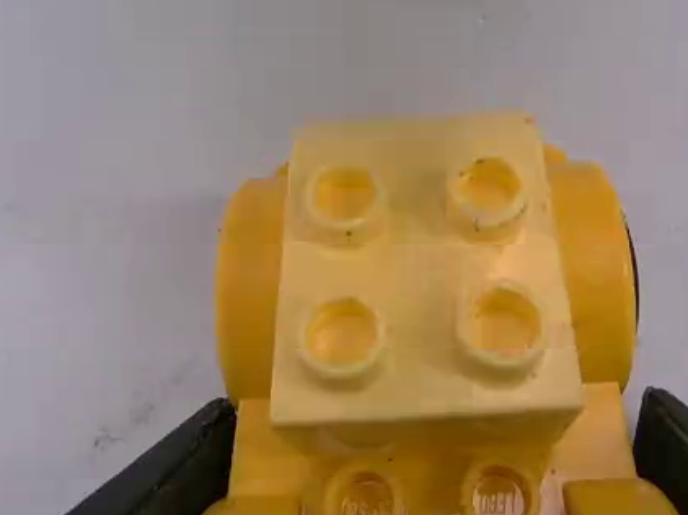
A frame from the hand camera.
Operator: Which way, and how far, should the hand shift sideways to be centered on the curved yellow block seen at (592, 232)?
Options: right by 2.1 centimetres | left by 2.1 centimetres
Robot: right by 2.1 centimetres
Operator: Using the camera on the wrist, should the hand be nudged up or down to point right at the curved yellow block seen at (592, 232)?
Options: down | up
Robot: up
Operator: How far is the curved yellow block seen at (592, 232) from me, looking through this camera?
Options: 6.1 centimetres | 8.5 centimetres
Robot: 8.5 centimetres
